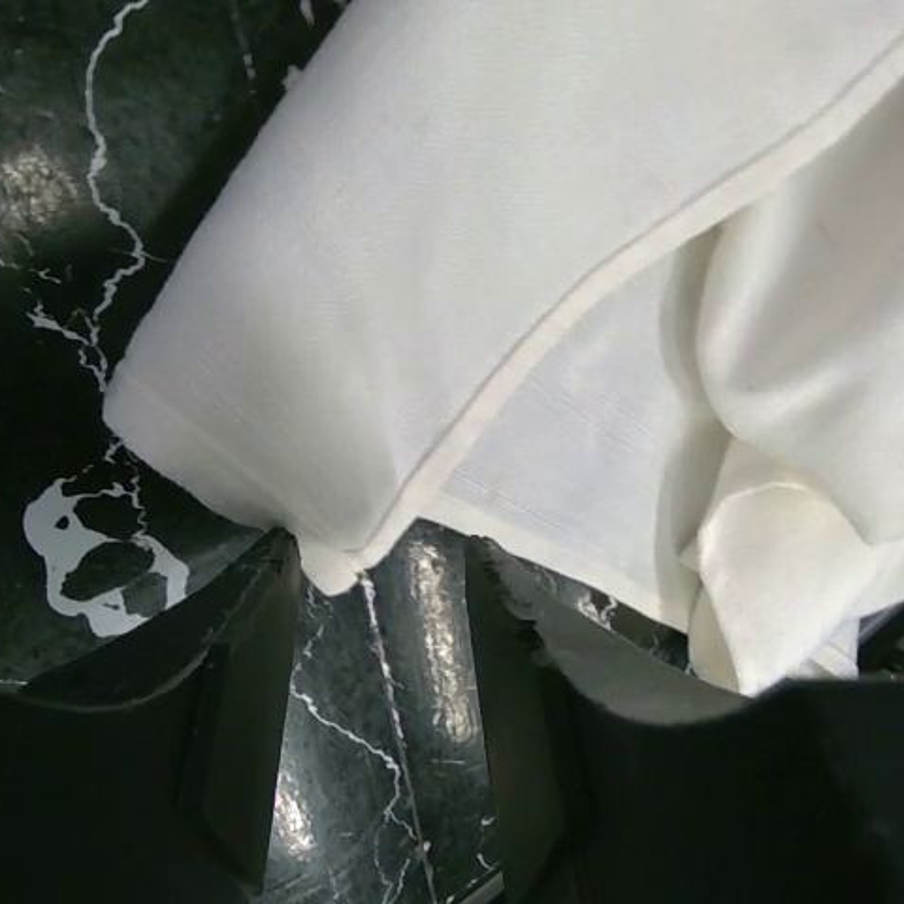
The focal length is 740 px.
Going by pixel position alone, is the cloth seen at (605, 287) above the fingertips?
yes
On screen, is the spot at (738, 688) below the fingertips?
yes
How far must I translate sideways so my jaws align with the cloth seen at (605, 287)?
right by 0.054 m
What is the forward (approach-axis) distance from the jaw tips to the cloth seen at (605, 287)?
around 0.071 m
